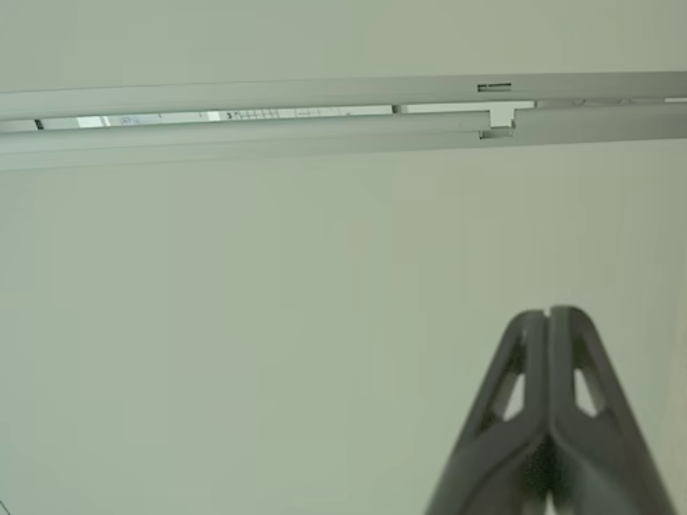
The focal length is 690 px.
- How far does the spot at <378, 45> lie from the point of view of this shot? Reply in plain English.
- 0.610 m, roughly.
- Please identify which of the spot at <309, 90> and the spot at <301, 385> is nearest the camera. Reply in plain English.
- The spot at <309, 90>.
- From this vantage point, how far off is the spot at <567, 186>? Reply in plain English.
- The spot at <567, 186> sits about 0.652 m away.
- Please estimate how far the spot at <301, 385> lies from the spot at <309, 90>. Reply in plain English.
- Roughly 0.338 m in a straight line.
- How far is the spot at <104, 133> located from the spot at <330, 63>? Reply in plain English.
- I'd say 0.208 m.
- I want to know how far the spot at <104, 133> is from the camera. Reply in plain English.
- About 0.672 m from the camera.
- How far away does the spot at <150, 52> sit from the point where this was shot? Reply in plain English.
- It's 0.634 m away.
